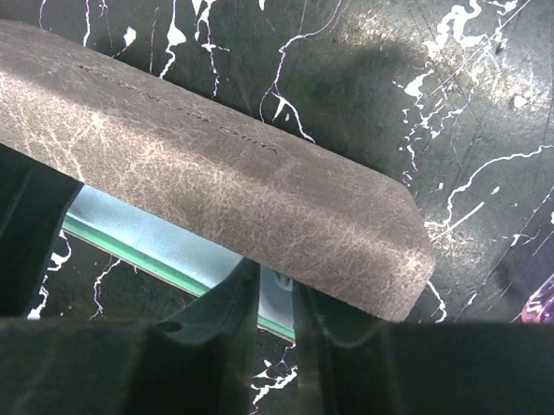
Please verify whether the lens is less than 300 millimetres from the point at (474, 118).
yes
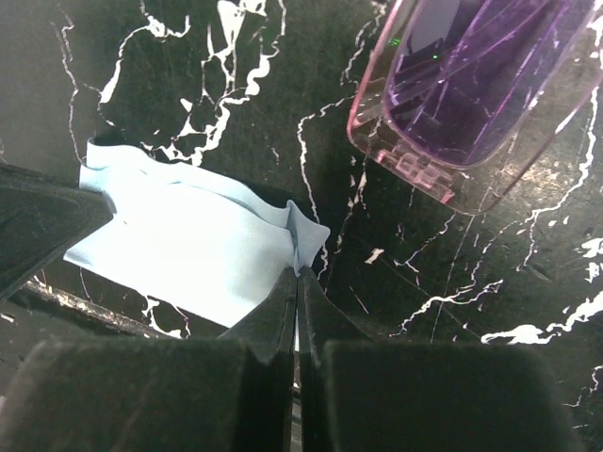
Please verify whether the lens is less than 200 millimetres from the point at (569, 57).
yes
